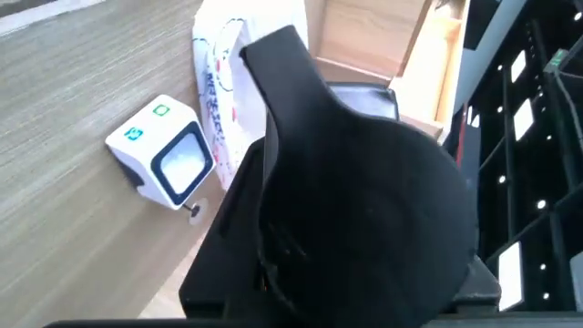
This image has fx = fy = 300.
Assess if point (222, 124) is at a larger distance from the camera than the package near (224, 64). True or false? True
